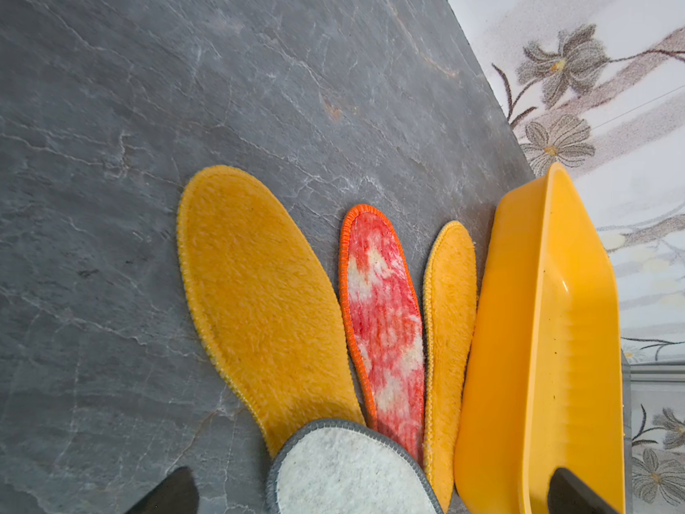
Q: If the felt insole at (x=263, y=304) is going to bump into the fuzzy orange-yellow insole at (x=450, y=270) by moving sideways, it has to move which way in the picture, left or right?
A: right
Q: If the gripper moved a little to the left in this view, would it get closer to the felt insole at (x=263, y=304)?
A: yes
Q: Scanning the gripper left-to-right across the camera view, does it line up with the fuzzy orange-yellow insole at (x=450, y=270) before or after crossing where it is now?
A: after
